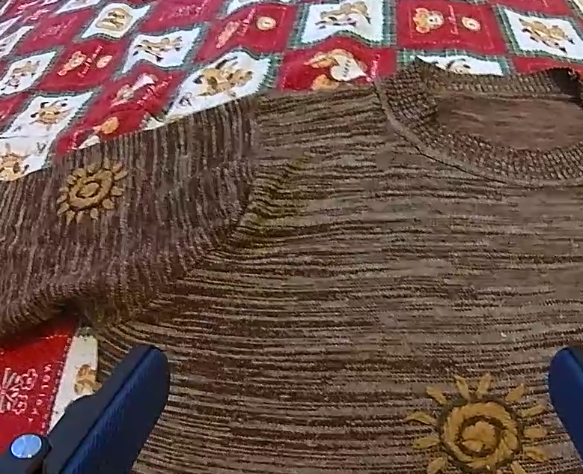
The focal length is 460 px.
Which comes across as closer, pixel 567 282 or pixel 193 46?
pixel 567 282

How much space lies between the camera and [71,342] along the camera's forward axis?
226mm

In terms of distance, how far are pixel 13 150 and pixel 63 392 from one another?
250mm

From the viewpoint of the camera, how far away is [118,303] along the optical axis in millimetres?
217

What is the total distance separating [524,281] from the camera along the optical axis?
19.9cm

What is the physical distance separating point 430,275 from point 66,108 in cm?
36.3

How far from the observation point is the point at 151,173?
0.953ft

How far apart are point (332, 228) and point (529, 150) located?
0.135 m

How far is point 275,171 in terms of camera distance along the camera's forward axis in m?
0.252

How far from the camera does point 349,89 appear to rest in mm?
295

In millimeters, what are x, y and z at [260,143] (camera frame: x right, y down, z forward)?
(-19, -57, 280)

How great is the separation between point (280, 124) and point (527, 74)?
0.194 m

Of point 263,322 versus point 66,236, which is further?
point 66,236

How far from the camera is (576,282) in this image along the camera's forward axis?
7.58 inches

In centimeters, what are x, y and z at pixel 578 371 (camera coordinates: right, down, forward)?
(6.3, 3.2, 8.6)

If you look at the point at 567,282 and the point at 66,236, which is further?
the point at 66,236

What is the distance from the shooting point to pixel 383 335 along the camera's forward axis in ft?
0.639
